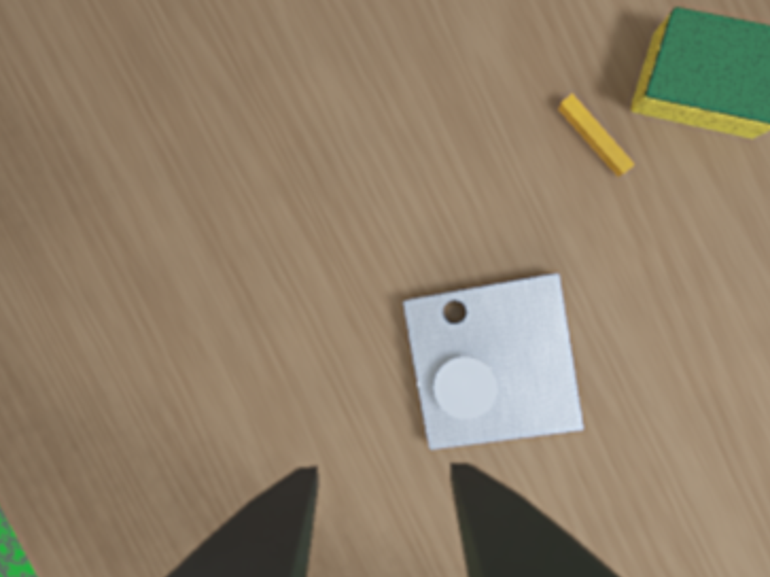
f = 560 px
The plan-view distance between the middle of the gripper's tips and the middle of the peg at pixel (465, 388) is 2 inches.
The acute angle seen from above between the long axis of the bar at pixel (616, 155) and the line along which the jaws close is 50°.
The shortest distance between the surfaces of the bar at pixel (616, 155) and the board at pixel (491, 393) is 3 inches.
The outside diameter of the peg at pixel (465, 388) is 2 inches.
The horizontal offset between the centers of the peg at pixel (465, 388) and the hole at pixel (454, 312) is 2 inches.
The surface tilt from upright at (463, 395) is 90°.
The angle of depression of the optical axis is 81°.
